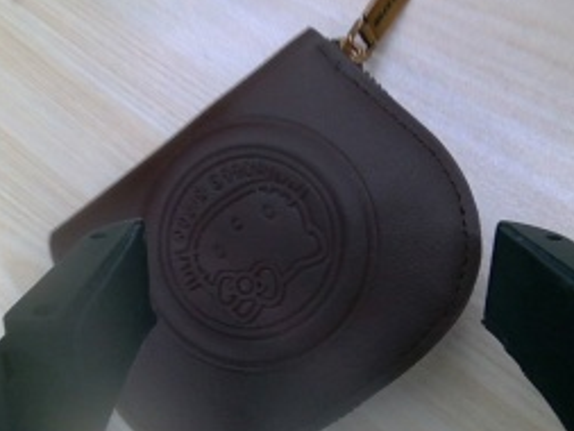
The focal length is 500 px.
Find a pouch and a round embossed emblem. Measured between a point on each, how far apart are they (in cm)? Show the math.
Pouch: at (293, 255), depth ~ 12.3 cm
Round embossed emblem: at (252, 243), depth ~ 12.6 cm
Offset across the image ~ 1.1 cm
Depth offset = 12.6 - 12.3 = 0.3 cm
Straight-line distance = sqrt(offset across the image**2 + depth offset**2) = sqrt(1.1**2 + 0.3**2) = 1.1 cm
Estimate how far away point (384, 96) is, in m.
0.121
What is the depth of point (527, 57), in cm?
13.7
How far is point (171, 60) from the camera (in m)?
0.163
